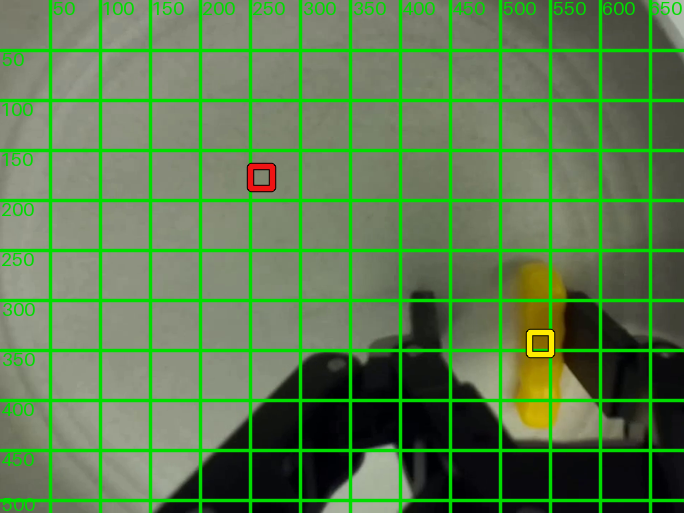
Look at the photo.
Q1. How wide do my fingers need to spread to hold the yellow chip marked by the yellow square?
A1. 0.6 inches.

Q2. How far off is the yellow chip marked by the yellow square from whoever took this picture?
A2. 6.5 inches.

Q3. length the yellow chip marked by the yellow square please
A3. 2.2 inches.

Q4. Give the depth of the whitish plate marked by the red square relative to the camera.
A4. 6.7 inches.

